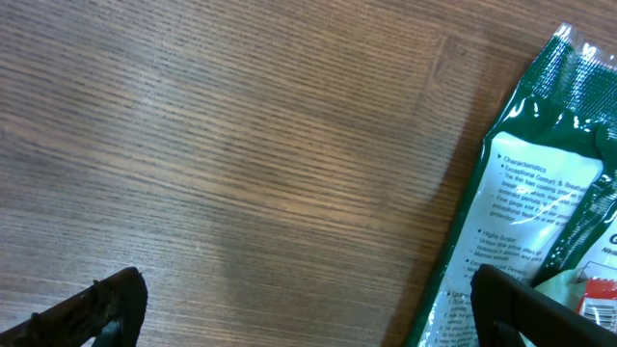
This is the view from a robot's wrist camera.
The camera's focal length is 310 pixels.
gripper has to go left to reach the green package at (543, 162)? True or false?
false

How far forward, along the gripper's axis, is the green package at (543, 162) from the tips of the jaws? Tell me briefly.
5.7 cm.

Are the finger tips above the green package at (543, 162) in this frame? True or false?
False.

